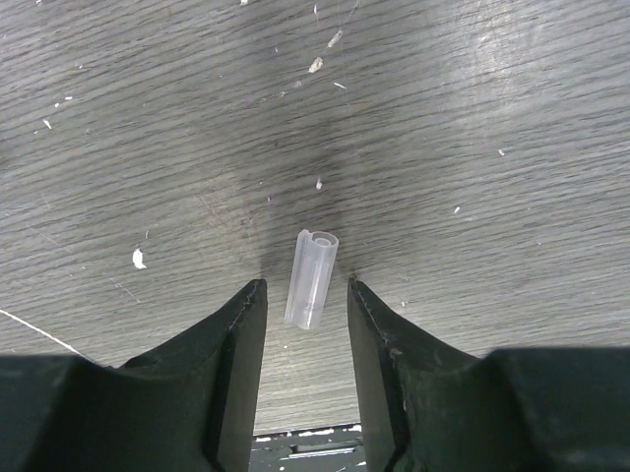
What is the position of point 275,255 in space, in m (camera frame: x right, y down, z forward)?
(-0.013, 0.006, 0.150)

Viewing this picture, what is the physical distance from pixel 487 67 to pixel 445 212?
48 millimetres

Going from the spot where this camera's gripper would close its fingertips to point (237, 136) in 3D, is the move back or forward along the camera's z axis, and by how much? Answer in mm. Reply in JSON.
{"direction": "back", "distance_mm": 21}

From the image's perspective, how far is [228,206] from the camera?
0.14 meters

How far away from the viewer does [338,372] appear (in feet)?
0.58

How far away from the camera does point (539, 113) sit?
0.12 metres

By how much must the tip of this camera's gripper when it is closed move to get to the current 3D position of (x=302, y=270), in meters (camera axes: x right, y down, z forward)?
(-0.001, -0.006, 0.000)

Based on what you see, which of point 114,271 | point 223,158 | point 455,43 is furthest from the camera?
point 114,271

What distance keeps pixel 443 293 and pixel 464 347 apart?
3.1cm

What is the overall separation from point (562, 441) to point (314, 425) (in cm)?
18.6

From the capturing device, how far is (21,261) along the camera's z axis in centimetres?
15.9

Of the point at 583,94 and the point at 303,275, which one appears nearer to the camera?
the point at 583,94

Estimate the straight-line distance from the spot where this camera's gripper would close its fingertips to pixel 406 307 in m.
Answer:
0.04

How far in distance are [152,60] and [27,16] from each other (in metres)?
0.04

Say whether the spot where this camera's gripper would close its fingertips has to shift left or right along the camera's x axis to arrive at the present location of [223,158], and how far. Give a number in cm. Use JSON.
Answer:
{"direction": "left", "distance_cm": 2.7}

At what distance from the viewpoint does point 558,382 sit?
0.03 metres

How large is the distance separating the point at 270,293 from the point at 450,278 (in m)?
0.07

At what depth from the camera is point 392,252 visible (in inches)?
5.75

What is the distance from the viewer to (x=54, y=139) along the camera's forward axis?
13.3 cm

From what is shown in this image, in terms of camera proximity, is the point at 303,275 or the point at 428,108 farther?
the point at 303,275

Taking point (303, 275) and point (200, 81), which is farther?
point (303, 275)

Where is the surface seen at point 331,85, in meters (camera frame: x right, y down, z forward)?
(0.007, -0.048, 0.119)

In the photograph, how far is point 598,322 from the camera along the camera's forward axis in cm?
15.5

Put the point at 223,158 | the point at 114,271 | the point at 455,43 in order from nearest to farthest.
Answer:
the point at 455,43 → the point at 223,158 → the point at 114,271

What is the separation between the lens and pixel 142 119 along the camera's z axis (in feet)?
0.42

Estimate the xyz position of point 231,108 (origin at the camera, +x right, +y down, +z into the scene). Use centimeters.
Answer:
(-2.5, -4.3, 12.5)

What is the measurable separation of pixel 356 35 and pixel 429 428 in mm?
105
